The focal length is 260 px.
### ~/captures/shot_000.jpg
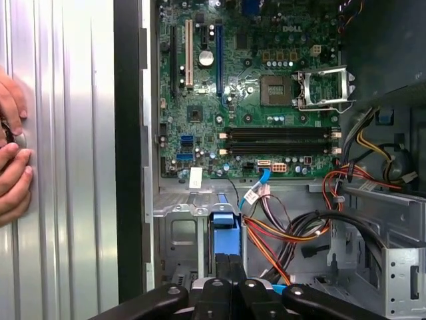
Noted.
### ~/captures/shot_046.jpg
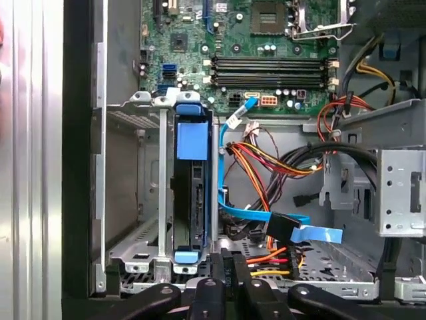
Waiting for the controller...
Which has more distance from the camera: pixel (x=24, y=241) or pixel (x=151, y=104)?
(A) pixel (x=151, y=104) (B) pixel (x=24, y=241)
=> B
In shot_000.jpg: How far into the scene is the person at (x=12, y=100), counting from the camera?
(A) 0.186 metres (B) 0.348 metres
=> B
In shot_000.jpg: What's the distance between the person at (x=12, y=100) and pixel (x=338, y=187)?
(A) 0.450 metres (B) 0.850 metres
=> A
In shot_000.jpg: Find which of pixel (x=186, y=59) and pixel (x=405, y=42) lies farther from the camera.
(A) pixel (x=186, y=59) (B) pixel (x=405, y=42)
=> A
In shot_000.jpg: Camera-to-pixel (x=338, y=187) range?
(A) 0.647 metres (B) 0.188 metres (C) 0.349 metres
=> C
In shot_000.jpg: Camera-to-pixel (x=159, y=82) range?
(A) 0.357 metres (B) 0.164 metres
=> A
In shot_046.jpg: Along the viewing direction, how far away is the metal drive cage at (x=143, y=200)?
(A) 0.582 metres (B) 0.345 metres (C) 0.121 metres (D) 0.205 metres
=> B
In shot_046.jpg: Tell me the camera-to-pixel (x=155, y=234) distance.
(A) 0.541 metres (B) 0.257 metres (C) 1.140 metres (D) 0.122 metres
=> B
